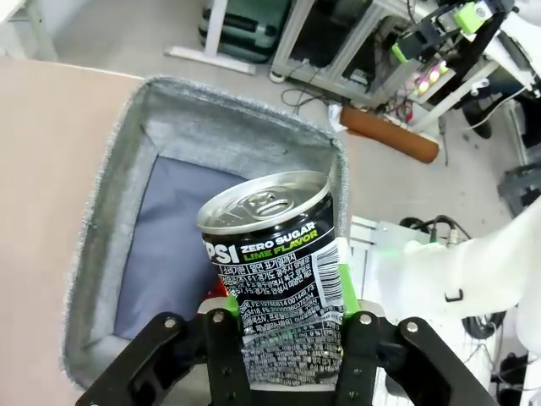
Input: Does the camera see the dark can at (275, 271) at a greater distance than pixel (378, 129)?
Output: No.
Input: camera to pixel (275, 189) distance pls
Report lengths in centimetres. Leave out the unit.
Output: 11.3
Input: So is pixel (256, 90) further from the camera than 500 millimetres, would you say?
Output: Yes.
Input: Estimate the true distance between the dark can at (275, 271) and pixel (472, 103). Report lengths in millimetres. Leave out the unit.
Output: 2152
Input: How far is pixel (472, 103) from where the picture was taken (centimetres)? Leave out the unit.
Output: 163.0
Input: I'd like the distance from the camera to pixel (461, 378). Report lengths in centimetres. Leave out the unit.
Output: 7.3
